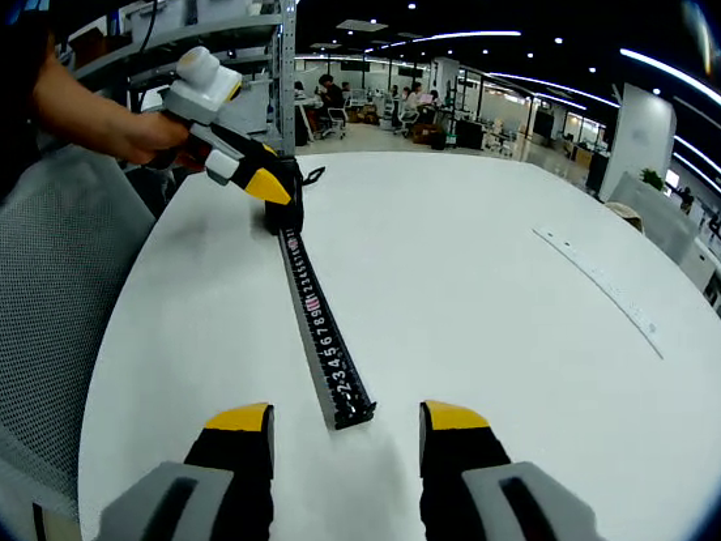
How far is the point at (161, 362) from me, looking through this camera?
16.5 centimetres.
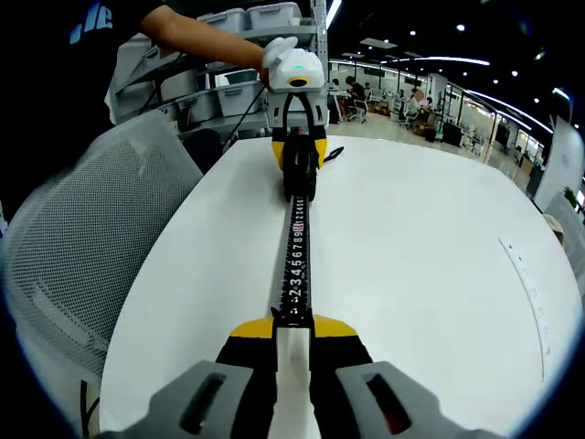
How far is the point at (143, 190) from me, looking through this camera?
25.2 centimetres.
